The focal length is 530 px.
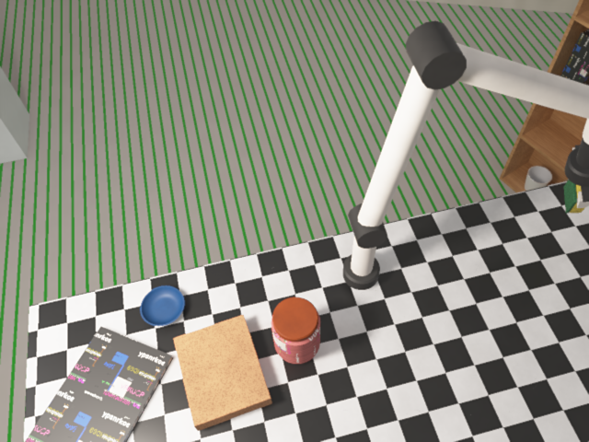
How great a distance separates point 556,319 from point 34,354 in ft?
3.342

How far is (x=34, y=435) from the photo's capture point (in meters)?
0.923

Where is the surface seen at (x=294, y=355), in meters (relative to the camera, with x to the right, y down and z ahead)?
(-0.001, 0.245, 0.955)

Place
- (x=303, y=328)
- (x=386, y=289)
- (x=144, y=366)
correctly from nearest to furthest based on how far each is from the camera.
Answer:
(x=303, y=328), (x=144, y=366), (x=386, y=289)

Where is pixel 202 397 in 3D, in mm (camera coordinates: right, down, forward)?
(-164, 312, 930)

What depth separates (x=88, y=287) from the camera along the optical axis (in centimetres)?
196.2

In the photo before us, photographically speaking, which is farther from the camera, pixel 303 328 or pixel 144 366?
pixel 144 366

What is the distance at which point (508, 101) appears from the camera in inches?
96.37

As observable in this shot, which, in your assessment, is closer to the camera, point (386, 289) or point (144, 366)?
point (144, 366)

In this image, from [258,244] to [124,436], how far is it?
117.5cm

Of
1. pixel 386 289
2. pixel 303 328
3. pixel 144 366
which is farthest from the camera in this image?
pixel 386 289

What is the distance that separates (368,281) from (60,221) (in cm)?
155.5

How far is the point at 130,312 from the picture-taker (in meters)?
1.066

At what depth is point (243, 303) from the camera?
1.069 meters

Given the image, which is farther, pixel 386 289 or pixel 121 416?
pixel 386 289

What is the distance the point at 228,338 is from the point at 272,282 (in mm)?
161

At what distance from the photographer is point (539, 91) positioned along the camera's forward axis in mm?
706

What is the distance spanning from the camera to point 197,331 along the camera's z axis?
100.1cm

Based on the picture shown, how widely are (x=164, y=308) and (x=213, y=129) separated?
147.5cm

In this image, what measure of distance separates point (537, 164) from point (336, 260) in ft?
4.740

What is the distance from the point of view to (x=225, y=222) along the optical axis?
211.1 centimetres

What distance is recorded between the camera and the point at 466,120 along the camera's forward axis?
94.07 inches

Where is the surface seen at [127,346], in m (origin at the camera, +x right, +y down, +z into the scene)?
(-0.321, 0.242, 1.011)
